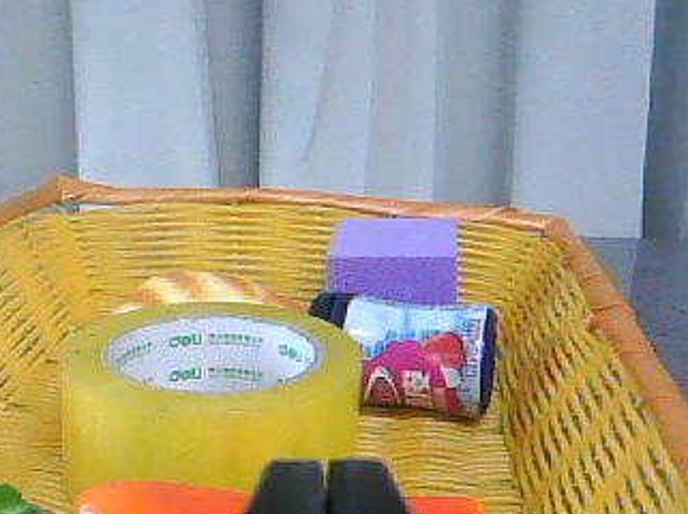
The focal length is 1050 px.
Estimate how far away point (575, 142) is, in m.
0.730
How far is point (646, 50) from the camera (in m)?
0.704
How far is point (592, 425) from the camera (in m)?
0.363
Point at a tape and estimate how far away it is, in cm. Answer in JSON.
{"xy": [138, 416], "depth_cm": 34.0}
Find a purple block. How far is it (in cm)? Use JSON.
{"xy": [399, 260], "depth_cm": 46.9}
